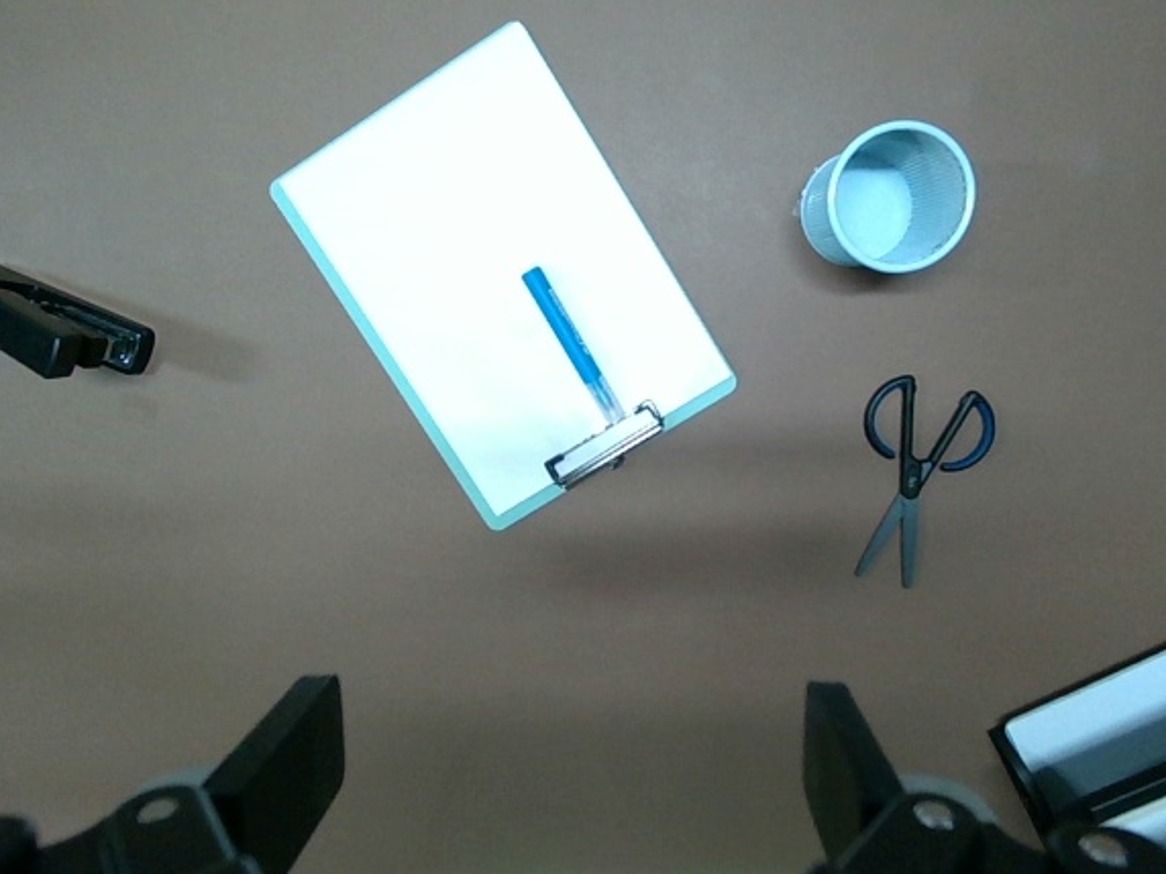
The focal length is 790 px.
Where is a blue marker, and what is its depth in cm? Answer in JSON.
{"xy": [535, 278], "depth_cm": 56.9}
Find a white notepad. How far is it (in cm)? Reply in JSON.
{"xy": [475, 182], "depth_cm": 57.5}
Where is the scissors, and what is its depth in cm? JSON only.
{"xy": [916, 471], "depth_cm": 59.8}
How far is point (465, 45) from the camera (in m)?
0.562
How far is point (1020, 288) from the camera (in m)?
0.579
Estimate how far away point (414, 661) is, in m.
0.633
